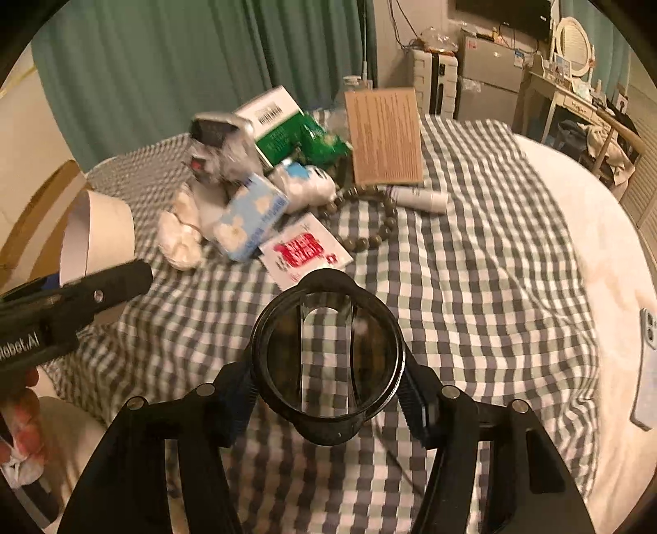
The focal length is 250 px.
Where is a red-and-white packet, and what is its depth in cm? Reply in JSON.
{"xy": [304, 250], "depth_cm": 21.7}
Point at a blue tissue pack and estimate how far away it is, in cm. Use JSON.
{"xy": [250, 222], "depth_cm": 20.4}
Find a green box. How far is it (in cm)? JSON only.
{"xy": [279, 123], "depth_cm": 23.9}
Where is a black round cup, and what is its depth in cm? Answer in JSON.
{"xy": [328, 431], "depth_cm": 8.1}
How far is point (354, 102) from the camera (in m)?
0.207
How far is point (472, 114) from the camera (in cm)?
111.0
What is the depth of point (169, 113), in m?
0.862
